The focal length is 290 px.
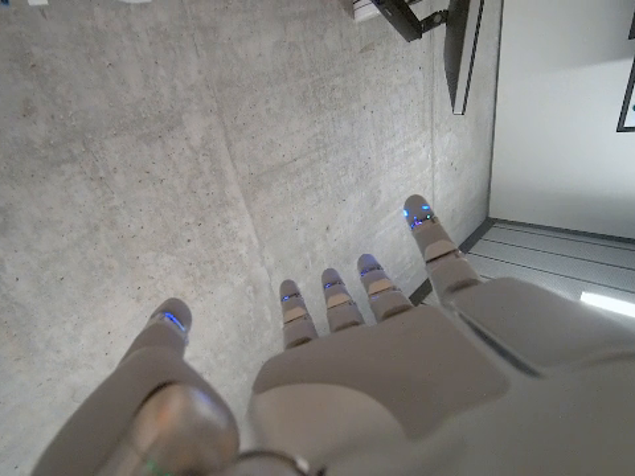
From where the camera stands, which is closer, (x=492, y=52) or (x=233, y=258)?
(x=233, y=258)

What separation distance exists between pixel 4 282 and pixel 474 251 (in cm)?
237.2

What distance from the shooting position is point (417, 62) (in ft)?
4.83

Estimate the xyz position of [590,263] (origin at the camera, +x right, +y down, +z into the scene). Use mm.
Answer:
(1533, 142, 1847)

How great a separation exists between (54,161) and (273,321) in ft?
2.72

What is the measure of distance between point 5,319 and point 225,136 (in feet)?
2.29

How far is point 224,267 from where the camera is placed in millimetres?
963

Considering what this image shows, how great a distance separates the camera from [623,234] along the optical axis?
6.375 ft

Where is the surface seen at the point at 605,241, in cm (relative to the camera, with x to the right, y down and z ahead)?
(170.8, 2.6, 197.0)

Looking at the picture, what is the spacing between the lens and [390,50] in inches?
52.50

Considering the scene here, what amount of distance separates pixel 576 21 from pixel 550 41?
11.1 cm

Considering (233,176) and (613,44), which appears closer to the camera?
(233,176)

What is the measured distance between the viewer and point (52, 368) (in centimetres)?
67.3

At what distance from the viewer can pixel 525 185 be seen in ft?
7.19

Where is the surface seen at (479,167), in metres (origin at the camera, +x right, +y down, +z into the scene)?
(1.083, -0.436, 2.156)

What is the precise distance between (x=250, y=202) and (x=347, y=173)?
48.3 cm

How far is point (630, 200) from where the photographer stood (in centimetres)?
186.8

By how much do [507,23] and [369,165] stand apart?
4.422 feet

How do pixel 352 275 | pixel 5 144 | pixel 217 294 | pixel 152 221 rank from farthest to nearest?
1. pixel 352 275
2. pixel 217 294
3. pixel 152 221
4. pixel 5 144

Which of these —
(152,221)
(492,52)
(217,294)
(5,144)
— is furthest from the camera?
(492,52)

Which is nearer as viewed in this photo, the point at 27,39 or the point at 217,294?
the point at 27,39

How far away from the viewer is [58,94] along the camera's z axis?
1.991 ft

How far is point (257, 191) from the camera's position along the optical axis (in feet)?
3.28
